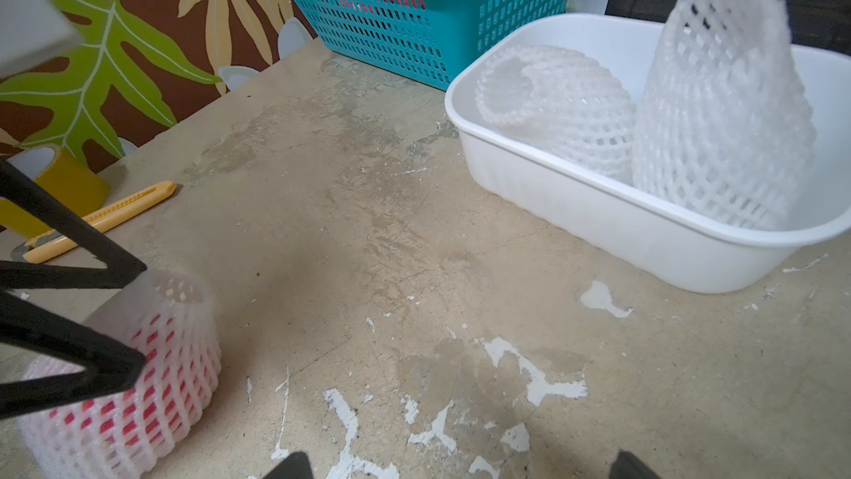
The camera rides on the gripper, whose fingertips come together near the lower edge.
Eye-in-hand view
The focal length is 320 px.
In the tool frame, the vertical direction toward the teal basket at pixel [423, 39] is up.
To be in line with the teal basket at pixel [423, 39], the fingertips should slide 1.5 in left.
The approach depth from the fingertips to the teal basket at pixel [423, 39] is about 12.6 in.
